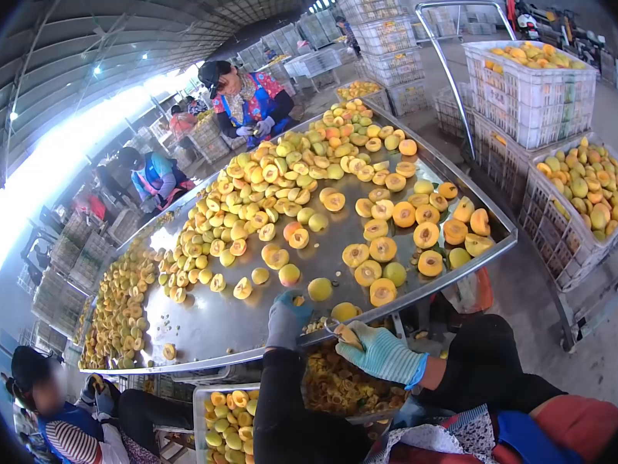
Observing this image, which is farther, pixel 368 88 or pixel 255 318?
pixel 368 88

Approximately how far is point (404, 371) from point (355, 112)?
1079mm

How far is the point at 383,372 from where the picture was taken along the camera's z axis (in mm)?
292

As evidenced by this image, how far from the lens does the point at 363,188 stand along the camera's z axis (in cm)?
75.7

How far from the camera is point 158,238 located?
4.430ft

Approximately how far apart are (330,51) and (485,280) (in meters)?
3.30

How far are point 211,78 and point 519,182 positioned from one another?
150.3 centimetres

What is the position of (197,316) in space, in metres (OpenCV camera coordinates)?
(-0.378, 0.286, 0.707)

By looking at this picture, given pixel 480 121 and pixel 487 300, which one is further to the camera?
pixel 480 121

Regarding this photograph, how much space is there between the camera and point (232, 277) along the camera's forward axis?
72.9cm

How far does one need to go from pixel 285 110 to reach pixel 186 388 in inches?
68.46

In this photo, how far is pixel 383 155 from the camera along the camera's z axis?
2.686 feet

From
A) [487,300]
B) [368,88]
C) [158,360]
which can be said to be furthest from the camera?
[368,88]

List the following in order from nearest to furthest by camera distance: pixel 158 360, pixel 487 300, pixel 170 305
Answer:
pixel 487 300
pixel 158 360
pixel 170 305

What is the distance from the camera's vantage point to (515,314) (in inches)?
23.13

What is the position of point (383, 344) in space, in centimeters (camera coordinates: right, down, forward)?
(11.0, 16.8, 31.3)

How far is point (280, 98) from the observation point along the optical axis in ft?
4.41

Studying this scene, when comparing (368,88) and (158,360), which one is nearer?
(158,360)

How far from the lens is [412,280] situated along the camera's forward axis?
48.1 cm

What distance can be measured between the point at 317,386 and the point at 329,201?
571 millimetres

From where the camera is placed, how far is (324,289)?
55.3cm

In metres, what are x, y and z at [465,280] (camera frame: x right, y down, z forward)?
(0.486, 0.154, 0.616)

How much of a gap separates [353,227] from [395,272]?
7.91 inches
